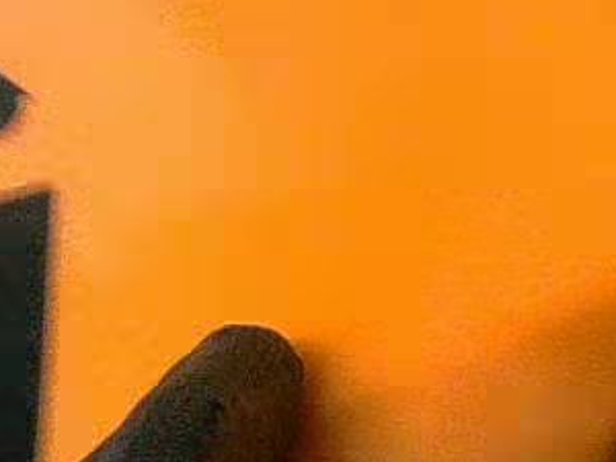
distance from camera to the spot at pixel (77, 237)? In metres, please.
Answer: About 0.130 m
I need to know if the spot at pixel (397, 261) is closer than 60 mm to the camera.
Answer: No
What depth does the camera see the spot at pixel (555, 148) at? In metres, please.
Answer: About 0.110 m
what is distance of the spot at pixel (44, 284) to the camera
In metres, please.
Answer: About 0.126 m
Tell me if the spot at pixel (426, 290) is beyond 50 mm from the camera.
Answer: Yes
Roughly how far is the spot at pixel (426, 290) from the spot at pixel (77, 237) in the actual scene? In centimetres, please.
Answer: About 5.6 cm
